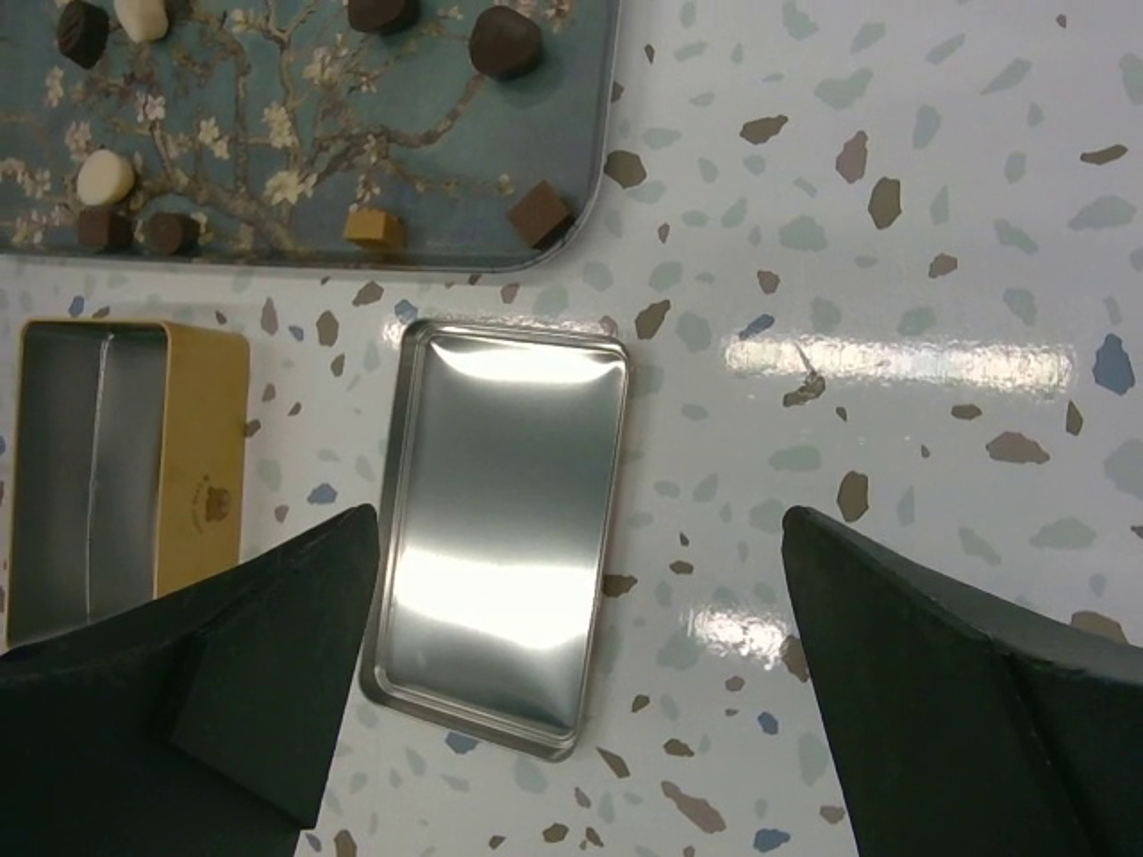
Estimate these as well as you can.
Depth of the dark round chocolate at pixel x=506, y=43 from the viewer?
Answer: 0.312 meters.
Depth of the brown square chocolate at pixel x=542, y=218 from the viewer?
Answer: 0.308 meters.
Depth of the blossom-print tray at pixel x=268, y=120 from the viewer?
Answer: 0.379 meters.
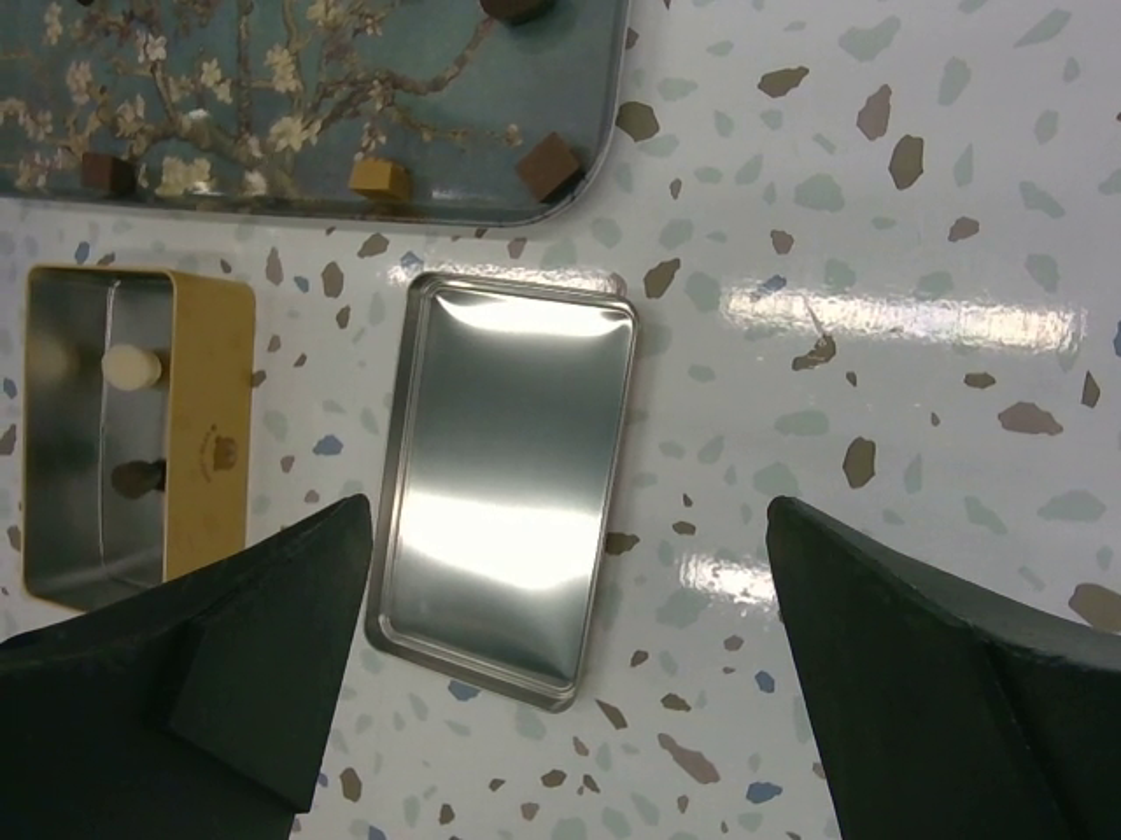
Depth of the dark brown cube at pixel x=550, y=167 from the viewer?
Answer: 0.295 meters.
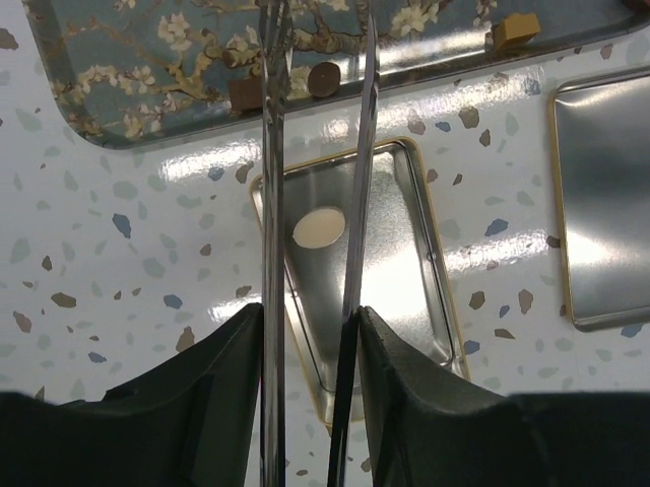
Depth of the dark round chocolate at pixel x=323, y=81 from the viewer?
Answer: 0.275 meters.
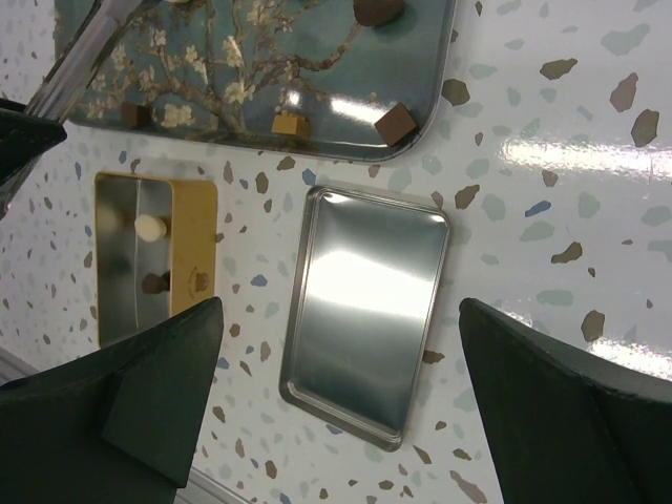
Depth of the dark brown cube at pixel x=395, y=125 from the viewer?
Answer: 0.278 meters.
